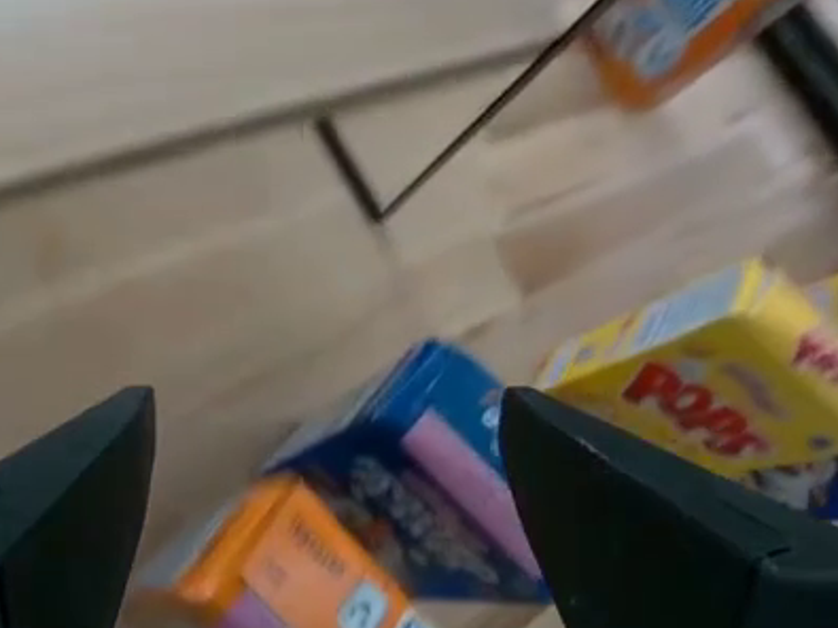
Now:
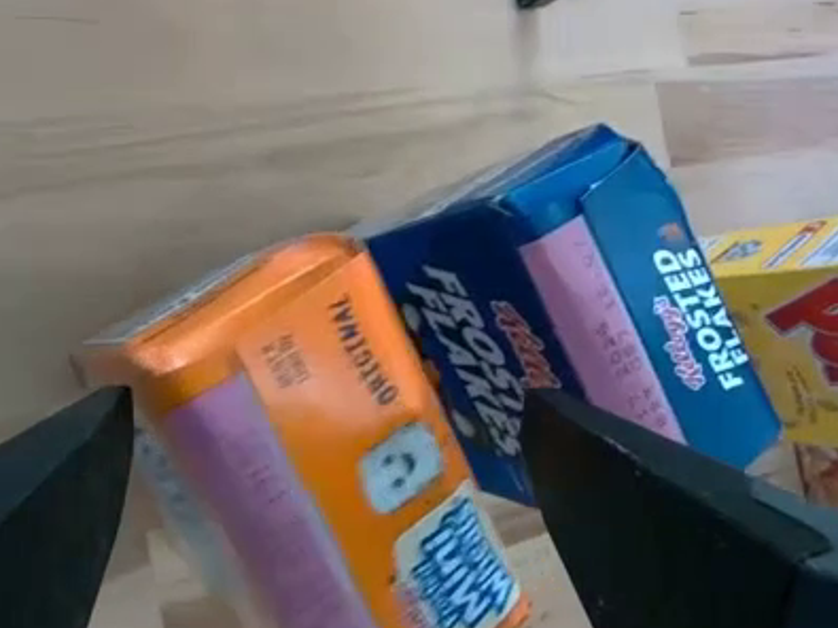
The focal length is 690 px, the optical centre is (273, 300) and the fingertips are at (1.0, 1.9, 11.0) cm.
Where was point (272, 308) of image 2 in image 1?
[255, 540]
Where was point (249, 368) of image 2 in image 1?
[251, 584]
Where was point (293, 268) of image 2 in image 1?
[259, 509]
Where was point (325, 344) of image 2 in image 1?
[293, 552]
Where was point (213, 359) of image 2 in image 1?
[229, 585]
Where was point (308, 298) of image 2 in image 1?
[275, 526]
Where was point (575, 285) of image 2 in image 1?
[443, 451]
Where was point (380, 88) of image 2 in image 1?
[287, 317]
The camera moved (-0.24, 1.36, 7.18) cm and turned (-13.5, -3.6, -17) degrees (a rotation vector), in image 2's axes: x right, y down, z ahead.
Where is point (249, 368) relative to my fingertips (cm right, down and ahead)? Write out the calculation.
Same point in image 1: (251, 584)
Lens distortion: small, but there's too little parallax to triangulate reliably
Estimated depth ≈ 10.3 cm
Right of the camera = (x − centre x) × depth ÷ focal length = (249 − 273) × 10.3 ÷ 690 = -0.4 cm
Down from the camera = (y − centre y) × depth ÷ focal length = (368 − 300) × 10.3 ÷ 690 = 1.0 cm
Offset = (right, down, depth) − fingertips = (-0.4, 1.0, 10.3) − (1.0, 1.9, 11.0) = (-1.4, -0.9, -0.7) cm
If I closed now, would that point be between the fingertips? maybe
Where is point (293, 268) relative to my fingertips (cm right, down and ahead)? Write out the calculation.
Same point in image 1: (259, 509)
Lens distortion: small
With the camera's turn undone = (259, 509) rotated by (13.5, 3.6, 17) degrees = (267, 336)
Parallax in y = 336 − 268 = 68 px
Pixels from centre = 336 − 300 = 36 px
Depth = (focal length × move down − pixels from centre × move ahead) ÷ parallax = (690 × 1.36 − 36 × 7.18) ÷ 68 = (938.4 − 258.48) ÷ 68 = 679.92 ÷ 68 = 10.0 cm
Right of the camera = (x − centre x) × depth ÷ focal length = (293 − 273) × 10.0 ÷ 690 = 0.3 cm
Down from the camera = (y − centre y) × depth ÷ focal length = (268 − 300) × 10.0 ÷ 690 = -0.5 cm
Offset = (right, down, depth) − fingertips = (0.3, -0.5, 10.0) − (1.0, 1.9, 11.0) = (-0.7, -2.4, -1.0) cm
If I closed now, would that point be between the fingertips? no
